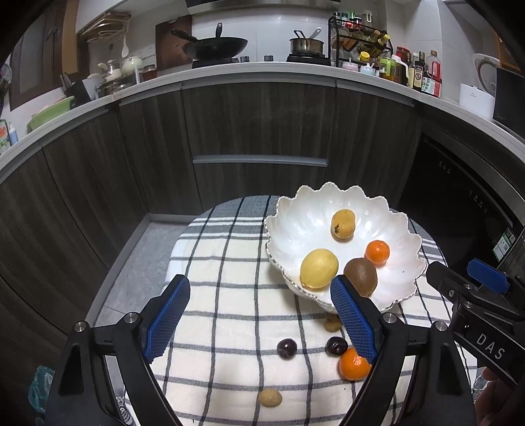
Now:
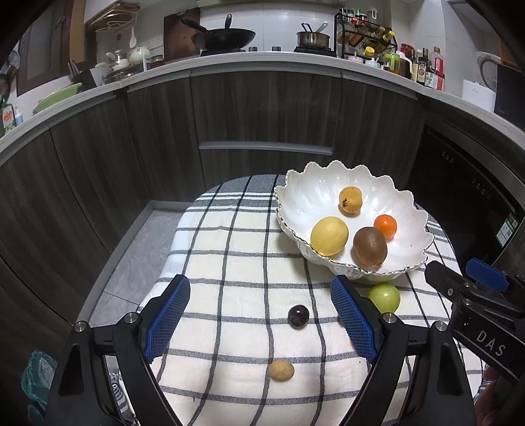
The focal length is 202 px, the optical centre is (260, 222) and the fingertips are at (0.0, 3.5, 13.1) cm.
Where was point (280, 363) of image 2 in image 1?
[269, 392]
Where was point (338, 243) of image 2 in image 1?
[326, 277]
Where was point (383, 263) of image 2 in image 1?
[372, 293]
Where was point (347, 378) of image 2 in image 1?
[333, 403]
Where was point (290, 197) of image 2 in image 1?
[281, 226]
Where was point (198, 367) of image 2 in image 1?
[195, 393]
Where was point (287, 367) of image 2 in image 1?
[275, 396]
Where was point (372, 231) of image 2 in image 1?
[362, 264]
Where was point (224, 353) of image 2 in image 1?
[219, 381]
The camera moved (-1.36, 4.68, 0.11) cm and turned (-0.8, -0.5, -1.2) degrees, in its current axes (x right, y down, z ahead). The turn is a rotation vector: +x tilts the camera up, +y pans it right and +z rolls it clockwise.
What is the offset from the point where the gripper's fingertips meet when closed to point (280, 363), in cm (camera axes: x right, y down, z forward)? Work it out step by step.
Same point in image 1: (269, 392)
Lens distortion: too large to triangulate
Estimated depth ~ 17.1 cm
Right of the camera ~ 2.1 cm
Down from the camera ~ 14.5 cm
From the fingertips = (right, down, depth) - fingertips = (2.1, 14.5, 17.1) - (0.0, 3.5, 13.1) = (2.1, 11.0, 4.0) cm
Between the fingers? no
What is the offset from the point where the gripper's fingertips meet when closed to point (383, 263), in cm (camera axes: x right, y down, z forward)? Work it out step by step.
Same point in image 1: (372, 293)
Lens distortion: too large to triangulate
Estimated depth ~ 27.8 cm
Right of the camera ~ 19.8 cm
Down from the camera ~ 6.6 cm
From the fingertips = (right, down, depth) - fingertips = (19.8, 6.6, 27.8) - (0.0, 3.5, 13.1) = (19.8, 3.1, 14.7) cm
Between the fingers? no
